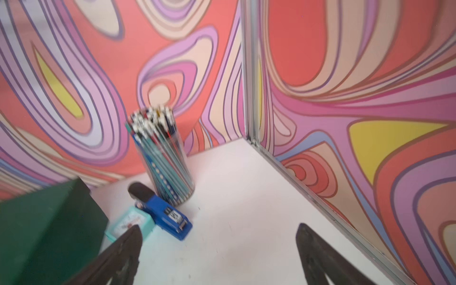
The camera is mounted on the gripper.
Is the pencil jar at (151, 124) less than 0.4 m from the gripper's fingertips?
yes

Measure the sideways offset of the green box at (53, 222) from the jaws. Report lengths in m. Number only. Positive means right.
-0.22

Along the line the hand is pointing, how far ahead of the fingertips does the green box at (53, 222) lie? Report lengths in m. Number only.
0.08

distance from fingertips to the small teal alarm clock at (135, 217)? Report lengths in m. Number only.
0.26

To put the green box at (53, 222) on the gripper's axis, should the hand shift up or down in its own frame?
down

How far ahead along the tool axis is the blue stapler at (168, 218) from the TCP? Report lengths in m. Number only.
0.13

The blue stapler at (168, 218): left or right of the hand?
left

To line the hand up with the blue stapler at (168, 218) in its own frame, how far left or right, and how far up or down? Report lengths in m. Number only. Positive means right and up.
(-0.09, -0.14)

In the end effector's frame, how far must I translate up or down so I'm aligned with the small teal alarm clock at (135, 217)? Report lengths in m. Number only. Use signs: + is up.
-0.16

